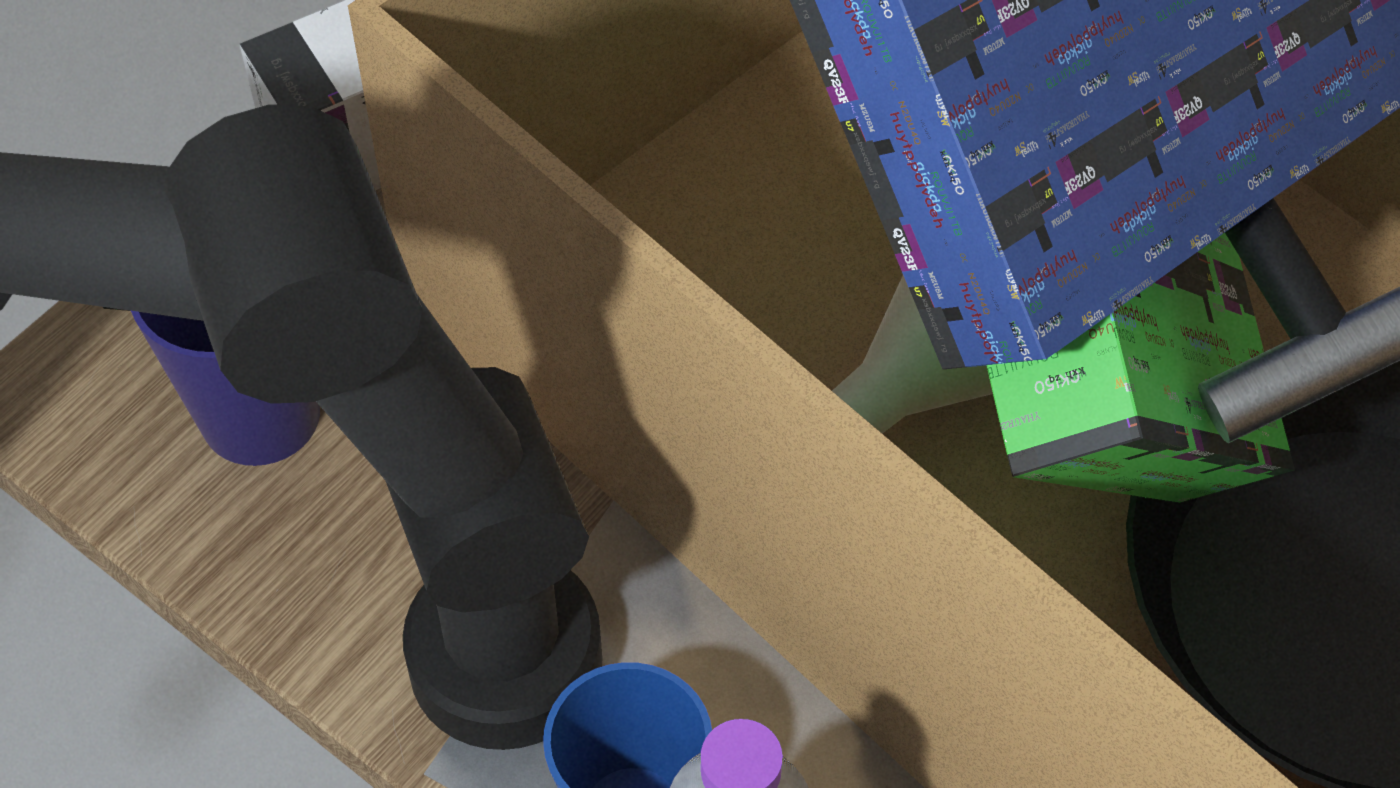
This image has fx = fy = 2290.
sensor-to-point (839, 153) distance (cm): 120.8
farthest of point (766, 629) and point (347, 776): point (347, 776)
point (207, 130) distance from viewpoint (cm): 74.4
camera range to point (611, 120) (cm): 117.0
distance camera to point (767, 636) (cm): 104.7
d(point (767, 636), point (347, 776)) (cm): 98.3
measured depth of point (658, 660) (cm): 104.7
